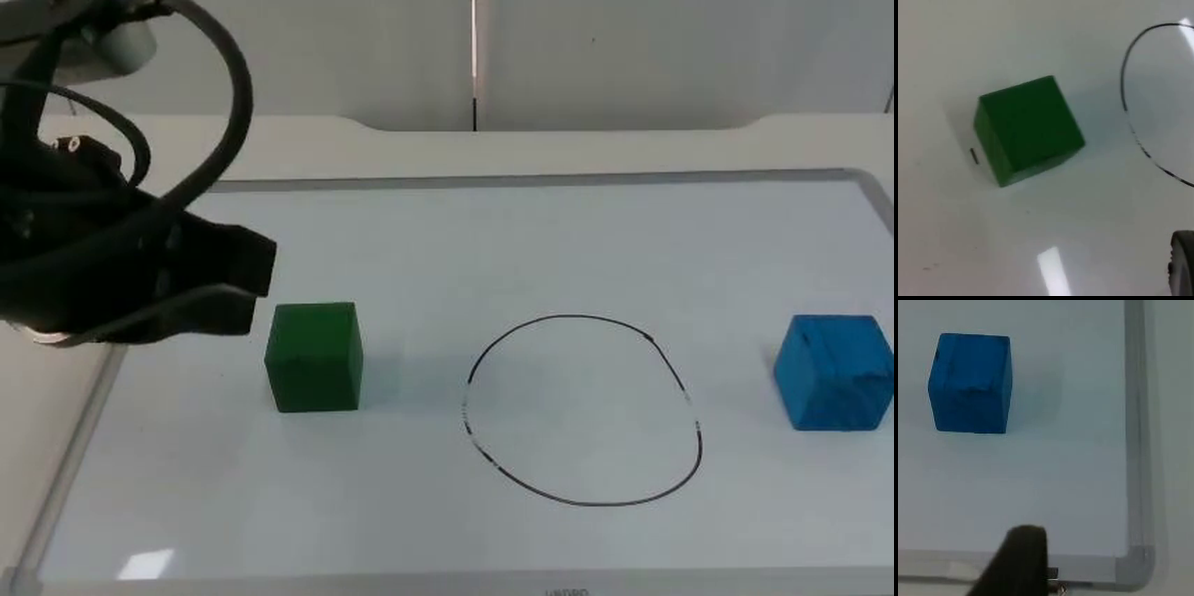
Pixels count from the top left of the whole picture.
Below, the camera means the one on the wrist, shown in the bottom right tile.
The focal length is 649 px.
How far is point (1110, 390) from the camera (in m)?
0.489
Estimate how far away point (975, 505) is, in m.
0.428
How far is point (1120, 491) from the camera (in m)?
0.434
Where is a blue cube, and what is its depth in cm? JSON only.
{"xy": [971, 381], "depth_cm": 42.7}
